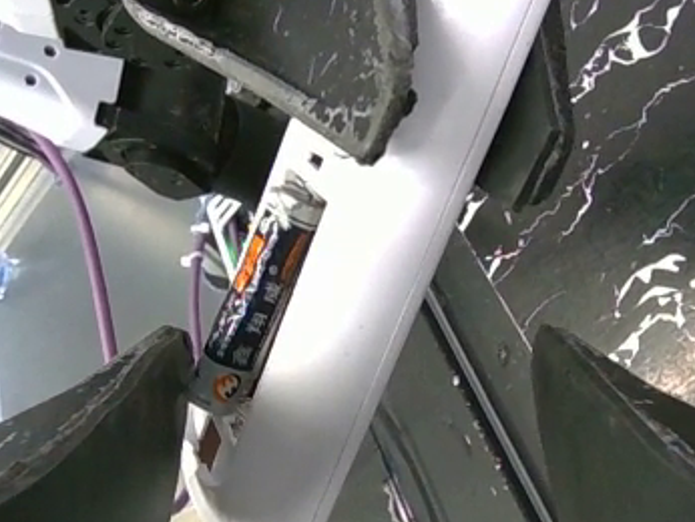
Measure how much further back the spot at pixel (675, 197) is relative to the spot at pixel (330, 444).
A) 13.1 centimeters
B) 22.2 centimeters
B)
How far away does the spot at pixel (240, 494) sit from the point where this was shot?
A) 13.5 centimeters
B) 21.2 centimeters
A)
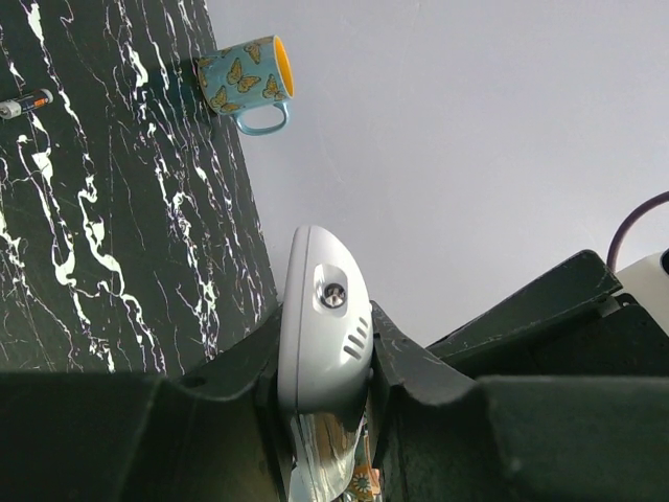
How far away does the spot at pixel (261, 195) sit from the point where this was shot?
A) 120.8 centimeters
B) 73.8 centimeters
B)
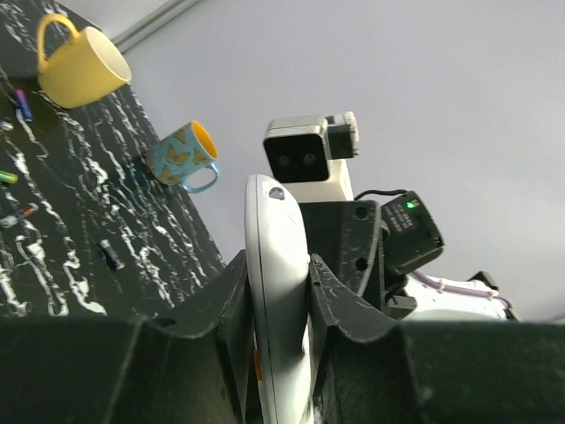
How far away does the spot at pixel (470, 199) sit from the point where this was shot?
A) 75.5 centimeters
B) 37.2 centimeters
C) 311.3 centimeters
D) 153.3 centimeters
A)
